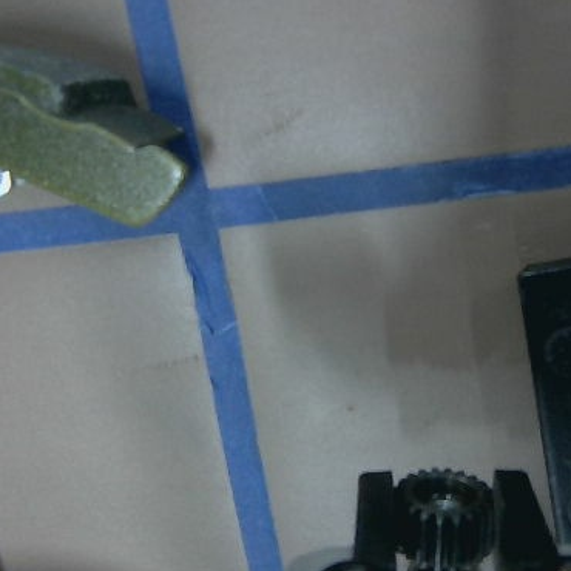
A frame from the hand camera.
Operator: The gripper should point straight at the small black toothed bearing gear near <446, 534>. How far must it move in each in-plane direction?
Robot: Right: 0.1 cm / down: 0.3 cm.
